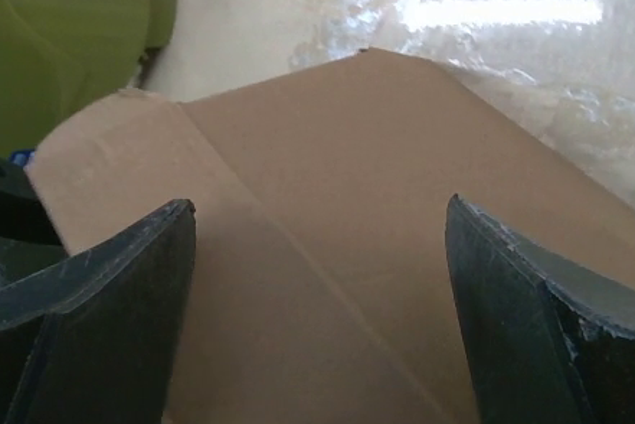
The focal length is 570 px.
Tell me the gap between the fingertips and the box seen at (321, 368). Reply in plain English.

Straight-line range from the fingertips to the box seen at (321, 368): 3.9 cm.

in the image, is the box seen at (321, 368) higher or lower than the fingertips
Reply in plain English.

In the image, the box seen at (321, 368) appears lower than the fingertips.

